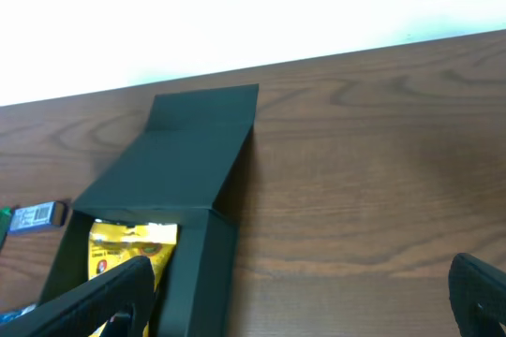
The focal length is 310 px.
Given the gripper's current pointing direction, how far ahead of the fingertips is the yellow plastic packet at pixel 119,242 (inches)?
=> 9.8 inches
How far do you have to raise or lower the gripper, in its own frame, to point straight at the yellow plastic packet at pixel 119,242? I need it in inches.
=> Down: 7.4 inches
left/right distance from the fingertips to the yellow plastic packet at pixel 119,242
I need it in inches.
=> Left: 9.3 inches
